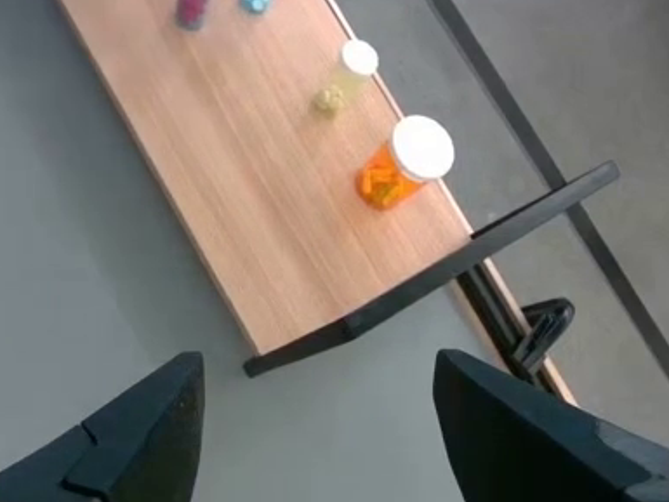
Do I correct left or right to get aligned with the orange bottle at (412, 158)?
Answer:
Right.
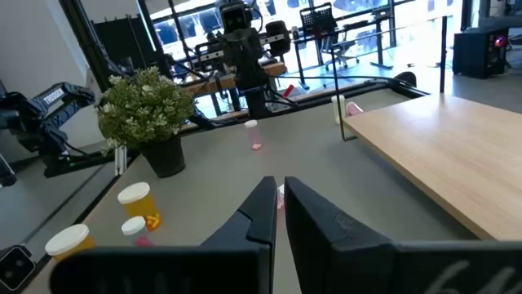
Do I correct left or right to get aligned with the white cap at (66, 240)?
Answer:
Left.
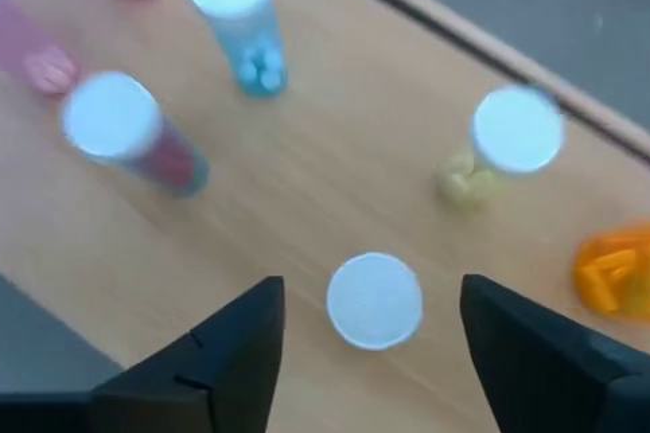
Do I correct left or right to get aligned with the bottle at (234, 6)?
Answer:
Left.
